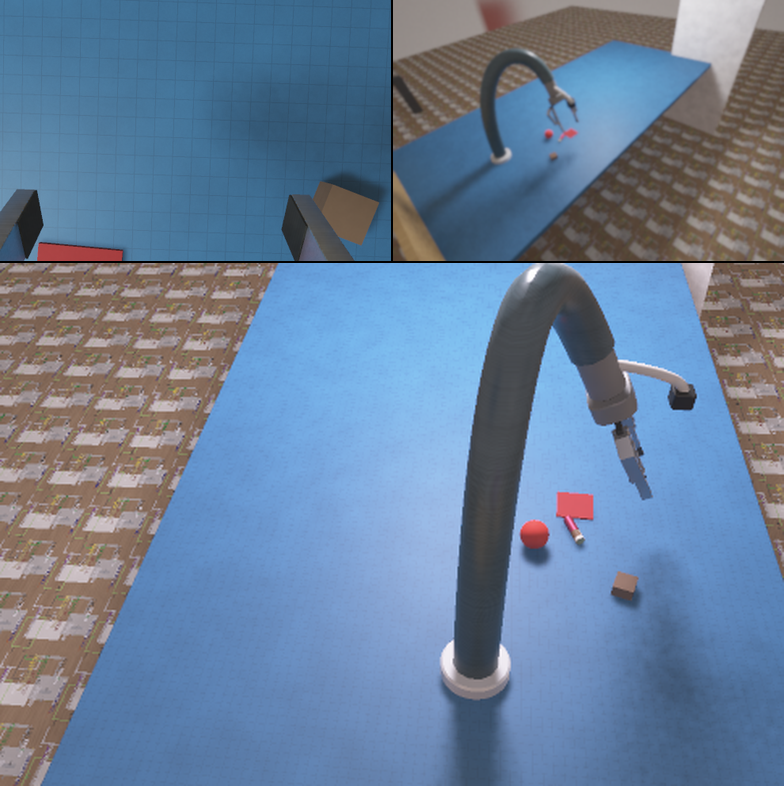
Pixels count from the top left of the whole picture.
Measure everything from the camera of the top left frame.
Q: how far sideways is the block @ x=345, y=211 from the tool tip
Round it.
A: right by 11 cm
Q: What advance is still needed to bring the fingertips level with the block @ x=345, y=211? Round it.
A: 8 cm
